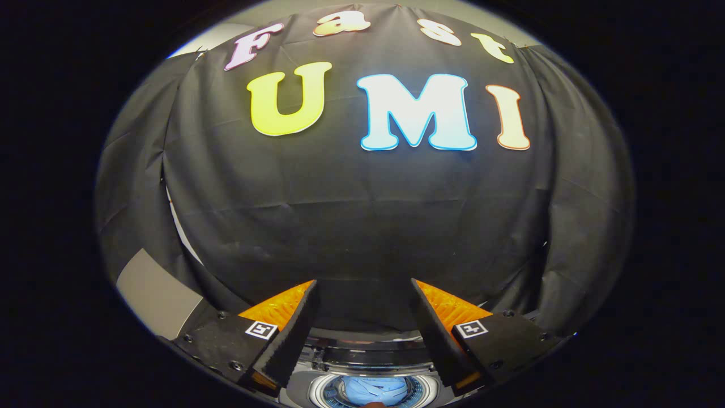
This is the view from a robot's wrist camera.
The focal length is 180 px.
[INFO] depth at point (332, 160) (centimetres): 55.4
[INFO] deeper object, point (514, 194) vs point (372, 288): point (372, 288)
[INFO] range to point (363, 120) (centimetres): 49.9
[INFO] distance camera to point (246, 148) (centimetres): 52.4
[INFO] camera-to-point (448, 149) distance (centimetres): 48.5
[INFO] distance point (510, 157) to point (448, 149) (centimetres): 25.3
